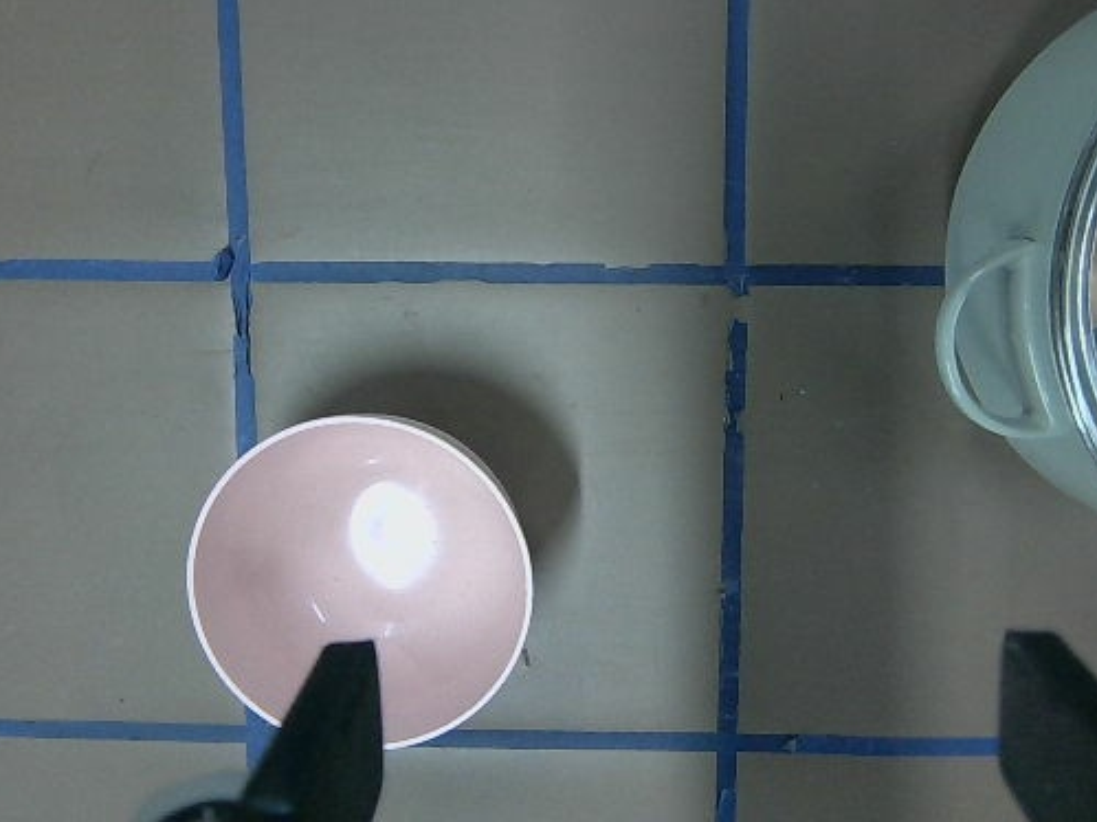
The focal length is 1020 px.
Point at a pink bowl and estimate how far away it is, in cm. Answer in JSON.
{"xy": [357, 526], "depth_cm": 49.9}
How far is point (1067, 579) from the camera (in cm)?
50.2
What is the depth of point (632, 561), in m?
0.506
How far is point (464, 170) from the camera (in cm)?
48.6
